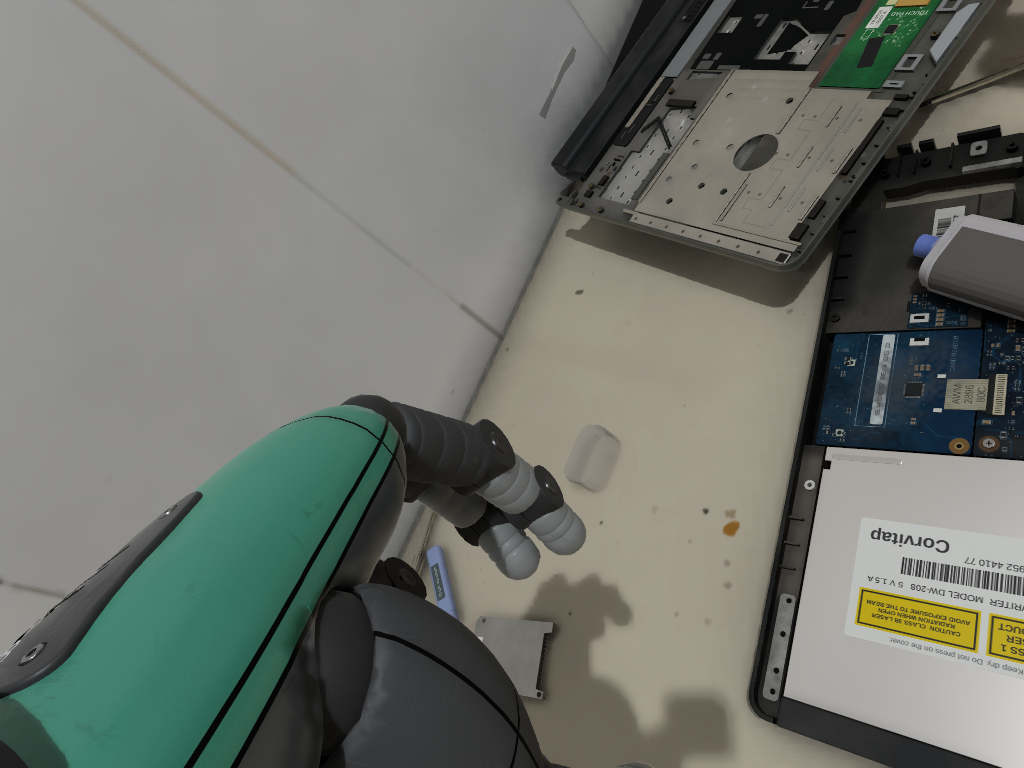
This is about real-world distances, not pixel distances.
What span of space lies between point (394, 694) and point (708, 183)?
17.73 inches

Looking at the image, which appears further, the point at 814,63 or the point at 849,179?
the point at 814,63

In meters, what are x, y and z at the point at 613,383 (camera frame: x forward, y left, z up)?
(0.507, -0.077, 0.000)

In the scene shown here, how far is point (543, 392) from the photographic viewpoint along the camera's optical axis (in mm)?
549

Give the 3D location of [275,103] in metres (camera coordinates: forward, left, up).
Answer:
(0.449, 0.158, 0.188)

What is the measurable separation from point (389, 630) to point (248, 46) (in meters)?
0.449

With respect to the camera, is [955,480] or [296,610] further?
[955,480]

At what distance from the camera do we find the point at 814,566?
345mm

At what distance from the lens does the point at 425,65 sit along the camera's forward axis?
52.4 centimetres

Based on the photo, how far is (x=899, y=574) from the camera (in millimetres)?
319

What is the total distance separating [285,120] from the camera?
0.455 meters

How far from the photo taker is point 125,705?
0.227 feet

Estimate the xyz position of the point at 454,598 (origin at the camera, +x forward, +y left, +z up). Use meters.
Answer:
(0.508, 0.044, -0.163)

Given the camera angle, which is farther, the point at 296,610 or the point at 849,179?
the point at 849,179

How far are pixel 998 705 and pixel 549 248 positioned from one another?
0.471m

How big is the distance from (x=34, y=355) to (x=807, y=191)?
0.464 metres

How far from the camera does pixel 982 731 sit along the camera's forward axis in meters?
0.276

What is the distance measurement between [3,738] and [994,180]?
0.489m

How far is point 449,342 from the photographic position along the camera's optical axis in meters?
0.575

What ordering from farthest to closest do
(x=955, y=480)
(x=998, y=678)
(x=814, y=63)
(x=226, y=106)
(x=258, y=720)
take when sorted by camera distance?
1. (x=814, y=63)
2. (x=226, y=106)
3. (x=955, y=480)
4. (x=998, y=678)
5. (x=258, y=720)

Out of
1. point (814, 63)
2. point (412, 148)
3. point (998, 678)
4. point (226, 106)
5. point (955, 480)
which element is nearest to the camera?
point (998, 678)

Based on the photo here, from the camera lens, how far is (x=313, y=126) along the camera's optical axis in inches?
18.45

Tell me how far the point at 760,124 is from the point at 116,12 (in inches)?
16.07
